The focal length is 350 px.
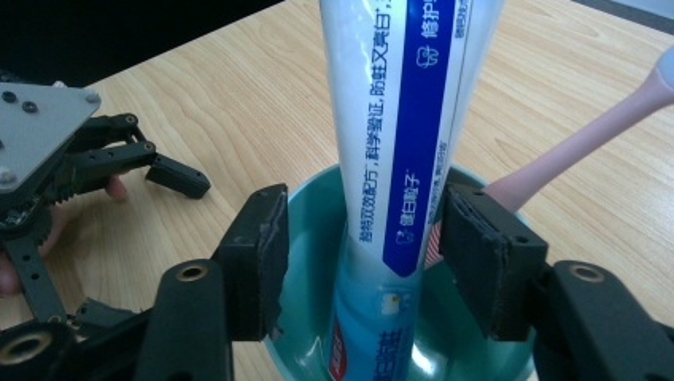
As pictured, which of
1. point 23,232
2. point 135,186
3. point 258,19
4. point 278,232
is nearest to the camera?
point 278,232

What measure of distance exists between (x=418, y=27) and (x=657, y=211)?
22.8cm

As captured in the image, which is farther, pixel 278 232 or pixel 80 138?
pixel 80 138

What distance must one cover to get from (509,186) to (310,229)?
2.90 inches

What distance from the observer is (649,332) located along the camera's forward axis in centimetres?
5.2

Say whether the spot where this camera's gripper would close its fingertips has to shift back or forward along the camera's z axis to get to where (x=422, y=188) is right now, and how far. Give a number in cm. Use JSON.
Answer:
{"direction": "back", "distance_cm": 2.7}

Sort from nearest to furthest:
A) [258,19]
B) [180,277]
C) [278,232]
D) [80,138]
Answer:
[180,277] < [278,232] < [80,138] < [258,19]

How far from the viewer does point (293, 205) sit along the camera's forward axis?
113mm

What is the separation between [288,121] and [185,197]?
0.104 metres

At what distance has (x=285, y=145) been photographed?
28.0 cm

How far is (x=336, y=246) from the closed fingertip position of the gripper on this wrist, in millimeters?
38

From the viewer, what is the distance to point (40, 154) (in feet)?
0.460

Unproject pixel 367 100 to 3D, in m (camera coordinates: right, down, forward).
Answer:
(0.008, -0.022, 0.085)

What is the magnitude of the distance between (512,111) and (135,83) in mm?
364

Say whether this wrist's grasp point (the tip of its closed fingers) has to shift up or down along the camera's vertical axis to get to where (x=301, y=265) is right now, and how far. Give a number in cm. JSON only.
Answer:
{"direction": "down", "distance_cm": 2.1}

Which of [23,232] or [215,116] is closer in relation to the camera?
[23,232]

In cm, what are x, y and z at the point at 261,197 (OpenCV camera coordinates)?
(-2.0, 0.2, 9.3)

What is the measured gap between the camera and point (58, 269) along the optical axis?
0.778 feet

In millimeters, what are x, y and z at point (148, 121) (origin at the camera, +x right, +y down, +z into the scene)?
(-174, -65, 320)

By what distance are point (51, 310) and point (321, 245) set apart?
134 millimetres

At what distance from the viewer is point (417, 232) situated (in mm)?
87

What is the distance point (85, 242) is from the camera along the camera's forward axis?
0.247m

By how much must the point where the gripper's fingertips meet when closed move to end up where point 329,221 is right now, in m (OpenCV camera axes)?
(-0.011, 0.004, 0.027)

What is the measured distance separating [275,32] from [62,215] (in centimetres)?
27.3

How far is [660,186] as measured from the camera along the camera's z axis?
0.217 m

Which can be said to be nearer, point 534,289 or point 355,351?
point 534,289

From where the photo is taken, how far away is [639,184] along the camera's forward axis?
21.9 cm
